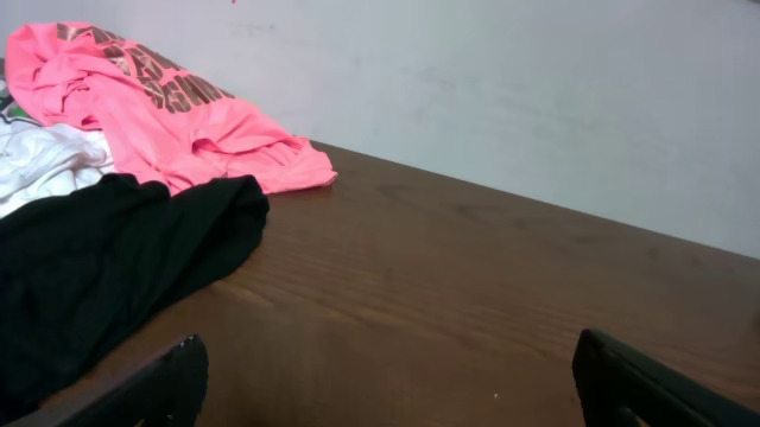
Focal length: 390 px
the pink garment at column 191, row 135 horizontal side vs hand ... left
the black garment at column 114, row 248 lateral offset from jaws ... left 18 cm
the black garment at column 114, row 248 along-axis distance ahead of gripper ... 15 cm
the pink garment at column 191, row 135 offset from the gripper tips along pointing direction ... 35 cm
